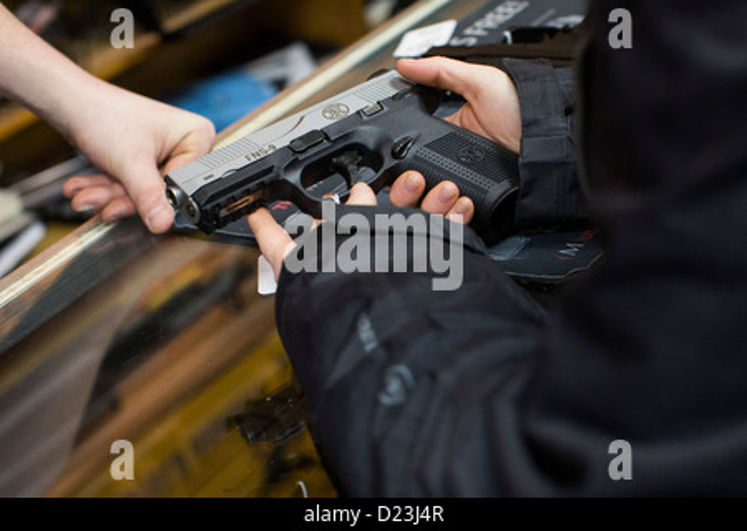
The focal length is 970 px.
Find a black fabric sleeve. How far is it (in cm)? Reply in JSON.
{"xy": [546, 145], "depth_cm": 67.5}
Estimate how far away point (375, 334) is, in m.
0.52
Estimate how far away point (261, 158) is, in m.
0.69
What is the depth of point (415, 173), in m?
0.70
